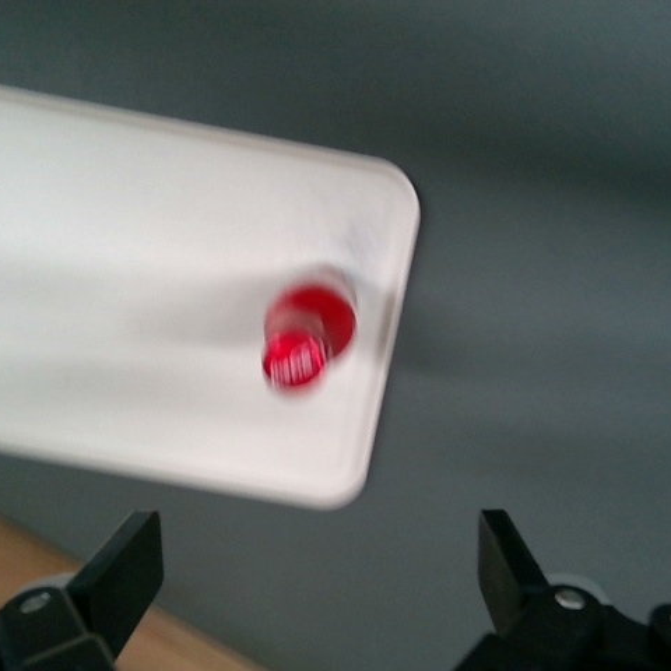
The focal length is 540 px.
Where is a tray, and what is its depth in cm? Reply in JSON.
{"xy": [105, 280], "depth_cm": 40.6}
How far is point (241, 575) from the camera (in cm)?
46.3
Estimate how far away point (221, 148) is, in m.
0.39
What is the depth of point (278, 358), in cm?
23.2
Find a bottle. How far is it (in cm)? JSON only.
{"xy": [309, 334], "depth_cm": 23.7}
